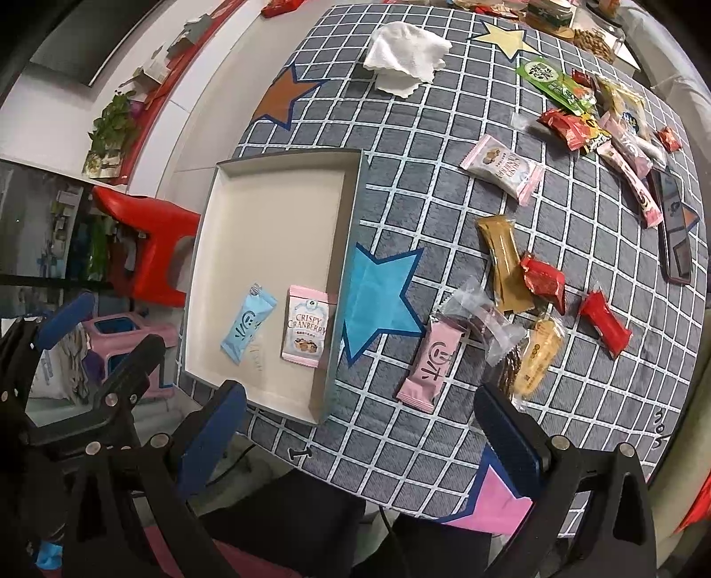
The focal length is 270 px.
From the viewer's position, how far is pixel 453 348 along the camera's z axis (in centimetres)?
23.5

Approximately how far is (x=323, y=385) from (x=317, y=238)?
15.4 cm

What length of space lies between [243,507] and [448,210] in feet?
1.46

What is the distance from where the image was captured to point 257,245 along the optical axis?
0.30 meters

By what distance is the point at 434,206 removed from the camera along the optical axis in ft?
0.83

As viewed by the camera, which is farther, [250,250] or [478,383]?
[250,250]

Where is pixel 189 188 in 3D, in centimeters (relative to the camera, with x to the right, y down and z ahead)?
(-74.3, -50.0, 99.5)

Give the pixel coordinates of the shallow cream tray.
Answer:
(271, 214)

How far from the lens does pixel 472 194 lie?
24.3 cm

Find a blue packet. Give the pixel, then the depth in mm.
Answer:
(248,323), 289 mm

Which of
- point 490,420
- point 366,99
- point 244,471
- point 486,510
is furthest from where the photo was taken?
point 244,471

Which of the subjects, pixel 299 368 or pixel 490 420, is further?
pixel 299 368

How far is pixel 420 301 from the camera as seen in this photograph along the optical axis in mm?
256

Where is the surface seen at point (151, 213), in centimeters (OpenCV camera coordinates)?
(-63.8, -27.1, 65.1)

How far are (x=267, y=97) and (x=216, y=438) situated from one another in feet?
1.43

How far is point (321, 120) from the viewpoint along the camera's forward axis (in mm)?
291

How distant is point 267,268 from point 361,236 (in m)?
0.11

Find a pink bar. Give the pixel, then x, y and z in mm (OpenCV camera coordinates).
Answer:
[430, 361], at (67, 55, 238)

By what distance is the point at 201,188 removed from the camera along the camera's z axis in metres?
0.97

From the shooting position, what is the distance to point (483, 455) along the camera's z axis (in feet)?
0.75
